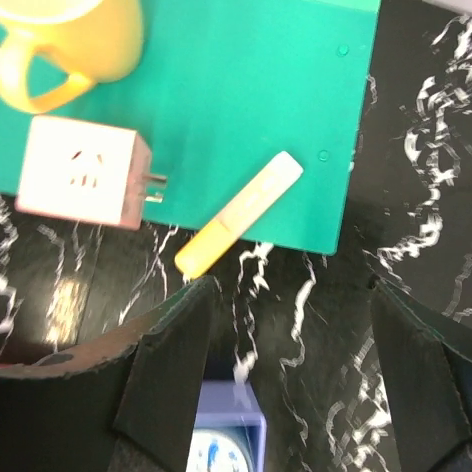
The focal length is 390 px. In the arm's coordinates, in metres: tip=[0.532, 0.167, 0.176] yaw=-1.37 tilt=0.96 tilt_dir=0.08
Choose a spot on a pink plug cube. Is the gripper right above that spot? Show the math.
Pink plug cube: at (86, 169)
Where the gripper would land: (257, 278)
Offset right in the picture ≈ -0.108 m
Offset up in the picture ≈ 0.067 m
Picture right, in the arm's axes = (cos(yaw), sin(yaw)) = (cos(-1.37), sin(-1.37)) = (0.199, -0.980)
Picture up, in the arm's axes = (-sin(yaw), cos(yaw)) = (0.980, 0.199)
Move = offset right · picture right + offset up · picture up = -0.108 · (0.199, -0.980) + 0.067 · (0.980, 0.199) = (0.044, 0.119) m
Target = tip + move = (0.532, 0.167) + (0.044, 0.119) = (0.576, 0.286) m
Length of the move = √(0.044² + 0.119²) = 0.127 m
Lined up (within 0.02 m)? 0.127 ≥ 0.02, so no
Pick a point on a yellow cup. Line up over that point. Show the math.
Yellow cup: at (88, 32)
Where the gripper would land: (257, 278)
Offset right in the picture ≈ -0.101 m
Offset up in the picture ≈ 0.138 m
Picture right, in the arm's axes = (cos(yaw), sin(yaw)) = (cos(-1.37), sin(-1.37)) = (0.199, -0.980)
Picture up, in the arm's axes = (-sin(yaw), cos(yaw)) = (0.980, 0.199)
Move = offset right · picture right + offset up · picture up = -0.101 · (0.199, -0.980) + 0.138 · (0.980, 0.199) = (0.115, 0.126) m
Target = tip + move = (0.532, 0.167) + (0.115, 0.126) = (0.647, 0.293) m
Length of the move = √(0.115² + 0.126²) = 0.171 m
Lined up before moving (within 0.02 m)? 0.171 ≥ 0.02, so no
